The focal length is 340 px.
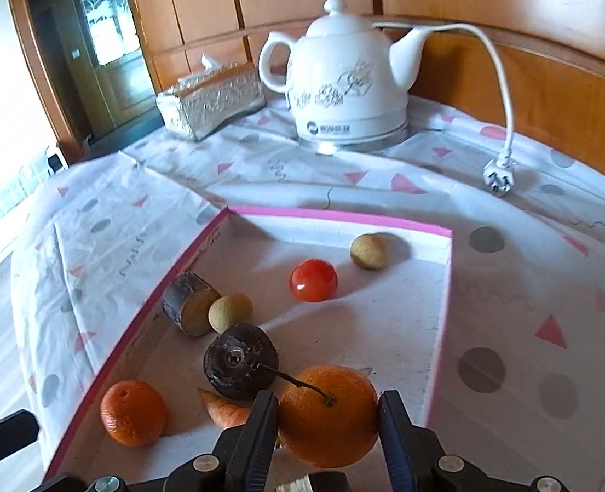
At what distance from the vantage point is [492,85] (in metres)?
0.34

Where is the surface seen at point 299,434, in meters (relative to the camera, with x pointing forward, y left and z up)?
(0.102, 0.002, -0.063)

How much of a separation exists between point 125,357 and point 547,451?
260 mm

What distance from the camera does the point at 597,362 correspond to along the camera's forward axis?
5.77 inches

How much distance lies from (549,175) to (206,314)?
1.227 feet

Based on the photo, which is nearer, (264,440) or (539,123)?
(264,440)

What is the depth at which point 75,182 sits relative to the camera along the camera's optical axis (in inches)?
21.53

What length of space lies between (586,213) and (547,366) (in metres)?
0.20

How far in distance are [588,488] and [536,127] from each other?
1.234ft

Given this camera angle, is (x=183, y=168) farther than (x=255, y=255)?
Yes

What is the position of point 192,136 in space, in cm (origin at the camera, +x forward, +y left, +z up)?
(53.2, 18.5, 19.0)

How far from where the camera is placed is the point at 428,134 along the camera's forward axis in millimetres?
400

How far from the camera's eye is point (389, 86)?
34.2cm

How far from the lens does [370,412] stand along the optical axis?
10.3 cm

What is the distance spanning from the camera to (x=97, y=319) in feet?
0.82

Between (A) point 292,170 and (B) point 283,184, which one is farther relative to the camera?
(A) point 292,170

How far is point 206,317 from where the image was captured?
20.7 centimetres
